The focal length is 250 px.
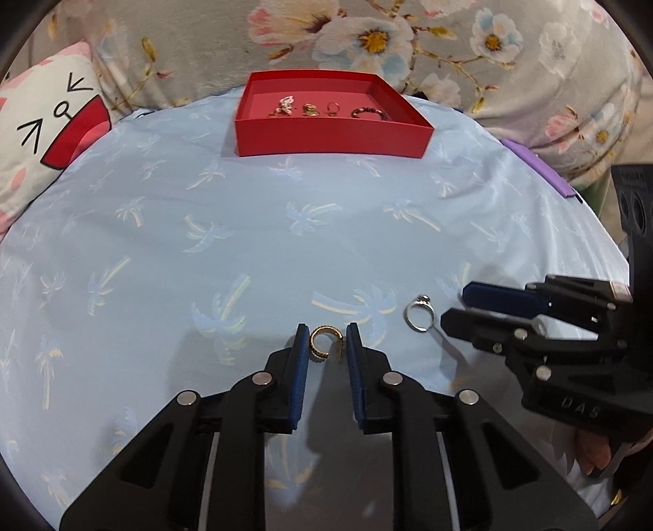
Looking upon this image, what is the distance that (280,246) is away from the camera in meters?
0.173

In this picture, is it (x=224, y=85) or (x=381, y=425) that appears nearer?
(x=381, y=425)

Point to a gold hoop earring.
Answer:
(323, 342)

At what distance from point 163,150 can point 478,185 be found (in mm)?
434

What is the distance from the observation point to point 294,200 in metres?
0.210

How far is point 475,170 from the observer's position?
32.2 cm

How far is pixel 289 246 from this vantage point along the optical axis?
17.4cm

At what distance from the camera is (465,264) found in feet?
0.593

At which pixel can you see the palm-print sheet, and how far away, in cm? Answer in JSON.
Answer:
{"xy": [204, 228], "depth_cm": 17.7}

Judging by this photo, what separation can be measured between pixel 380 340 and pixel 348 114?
0.363 metres

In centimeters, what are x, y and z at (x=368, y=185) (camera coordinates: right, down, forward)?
(4.2, -8.0, 24.1)

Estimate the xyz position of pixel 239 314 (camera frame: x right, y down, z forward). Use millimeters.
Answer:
(-49, 28, 135)

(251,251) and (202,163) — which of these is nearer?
(251,251)

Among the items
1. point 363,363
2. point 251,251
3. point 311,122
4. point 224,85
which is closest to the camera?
point 363,363

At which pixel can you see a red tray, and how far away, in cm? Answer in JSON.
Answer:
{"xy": [332, 137], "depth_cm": 26.2}

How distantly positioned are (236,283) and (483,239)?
217mm

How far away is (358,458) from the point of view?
0.298ft

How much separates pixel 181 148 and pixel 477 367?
1.273 ft

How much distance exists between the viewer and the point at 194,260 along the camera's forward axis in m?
0.156

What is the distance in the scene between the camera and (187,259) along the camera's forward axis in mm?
156
